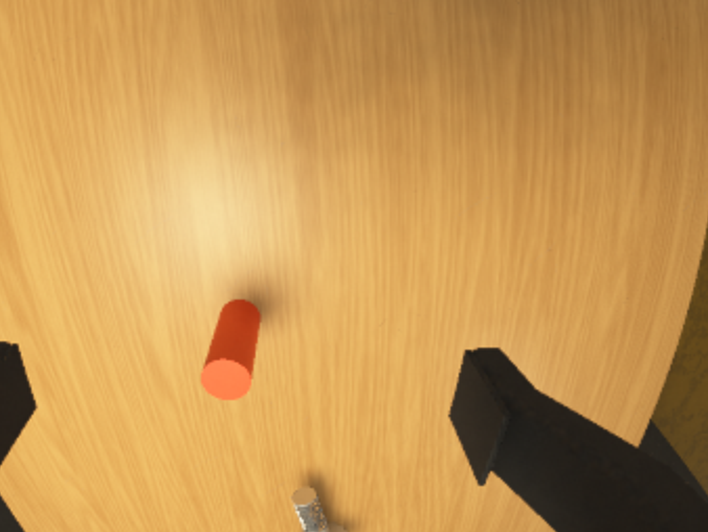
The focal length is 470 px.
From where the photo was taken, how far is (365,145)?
0.824 feet

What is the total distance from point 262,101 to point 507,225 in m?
0.16

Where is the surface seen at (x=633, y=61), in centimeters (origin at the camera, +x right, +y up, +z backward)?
(18.4, 12.8, -24.6)

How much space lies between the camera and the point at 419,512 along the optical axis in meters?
0.38

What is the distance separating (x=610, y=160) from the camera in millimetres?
270

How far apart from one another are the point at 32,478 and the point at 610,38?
0.57m

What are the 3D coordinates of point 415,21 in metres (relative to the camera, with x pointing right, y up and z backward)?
(0.037, 0.130, -0.228)

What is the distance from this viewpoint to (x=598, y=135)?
263 millimetres

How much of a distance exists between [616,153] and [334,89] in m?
0.19

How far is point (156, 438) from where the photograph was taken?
0.32 metres

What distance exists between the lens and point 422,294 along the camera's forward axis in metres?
0.29

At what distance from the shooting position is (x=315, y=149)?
9.80 inches

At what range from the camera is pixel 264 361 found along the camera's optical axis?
297mm
